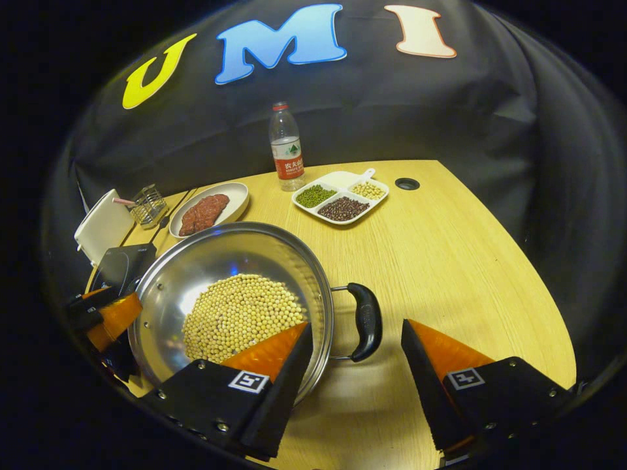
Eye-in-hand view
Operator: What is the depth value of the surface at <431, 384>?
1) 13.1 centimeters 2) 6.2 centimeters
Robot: 2
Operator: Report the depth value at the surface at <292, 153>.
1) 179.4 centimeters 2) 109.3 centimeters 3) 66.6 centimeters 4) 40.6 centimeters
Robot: 4
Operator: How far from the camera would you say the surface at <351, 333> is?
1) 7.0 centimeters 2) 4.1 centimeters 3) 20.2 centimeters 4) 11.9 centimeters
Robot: 3
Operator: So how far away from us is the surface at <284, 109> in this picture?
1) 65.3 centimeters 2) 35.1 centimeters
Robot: 2
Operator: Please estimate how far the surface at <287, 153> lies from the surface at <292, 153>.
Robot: 1.0 centimeters
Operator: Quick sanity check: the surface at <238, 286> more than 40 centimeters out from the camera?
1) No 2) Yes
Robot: 1
